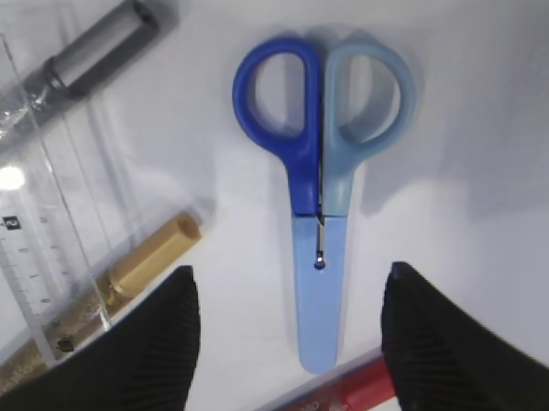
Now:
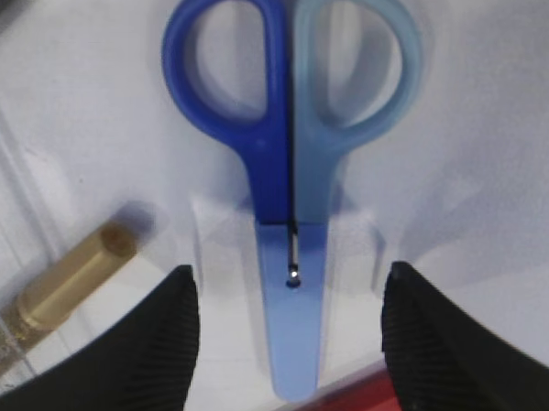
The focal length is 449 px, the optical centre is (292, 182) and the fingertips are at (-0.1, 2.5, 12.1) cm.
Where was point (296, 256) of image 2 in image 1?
[322, 243]
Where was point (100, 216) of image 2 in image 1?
[174, 208]
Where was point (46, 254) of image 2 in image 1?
[130, 238]
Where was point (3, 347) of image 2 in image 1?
[95, 310]
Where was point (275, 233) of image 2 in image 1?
[306, 224]
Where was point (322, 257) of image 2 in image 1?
[343, 244]
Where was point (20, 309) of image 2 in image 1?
[111, 279]
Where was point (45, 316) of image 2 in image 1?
[129, 285]
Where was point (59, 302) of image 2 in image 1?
[140, 274]
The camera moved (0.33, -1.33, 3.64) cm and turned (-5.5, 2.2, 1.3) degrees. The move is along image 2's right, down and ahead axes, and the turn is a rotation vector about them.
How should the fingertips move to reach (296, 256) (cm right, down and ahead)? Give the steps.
Same point in image 1: (322, 243)
Lens distortion: small
Without the rotation = (322, 243) rotated by (5.5, -2.2, -1.3) degrees = (305, 199)
Disparity in y = 199 - 256 = -57 px
Pixels from centre = 199 - 182 = 17 px
Depth = (focal length * move down - pixels from centre * move ahead) / disparity = (449 * (-1.33) - 17 * 3.64) / (-57) = (-597.17 - 61.88) / (-57) = -659.05 / (-57) = 11.6 cm
Right of the camera = (x - centre x) * depth / focal length = (296 - 292) * 11.6 / 449 = 0.1 cm
Down from the camera = (y - centre y) * depth / focal length = (256 - 182) * 11.6 / 449 = 1.9 cm
Offset = (right, down, depth) - fingertips = (0.1, 1.9, 11.6) - (-0.1, 2.5, 12.1) = (0.2, -0.6, -0.5) cm
Between the fingers? yes
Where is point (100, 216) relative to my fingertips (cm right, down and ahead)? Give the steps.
Same point in image 1: (174, 208)
Lens distortion: small
Without the rotation = (174, 208) rotated by (5.5, -2.2, -1.3) degrees = (156, 168)
Disparity in x = 156 - 100 = 56 px
Pixels from centre = 156 - 292 = -136 px
Depth = (focal length * move right - pixels from centre * move ahead) / disparity = (449 * 0.33 - (-136) * 3.64) / 56 = (148.17 - (-495.04)) / 56 = 643.21 / 56 = 11.5 cm
Right of the camera = (x - centre x) * depth / focal length = (100 - 292) * 11.5 / 449 = -4.9 cm
Down from the camera = (y - centre y) * depth / focal length = (216 - 182) * 11.5 / 449 = 0.9 cm
Offset = (right, down, depth) - fingertips = (-4.9, 0.9, 11.5) - (-0.1, 2.5, 12.1) = (-4.8, -1.6, -0.6) cm
Between the fingers? maybe
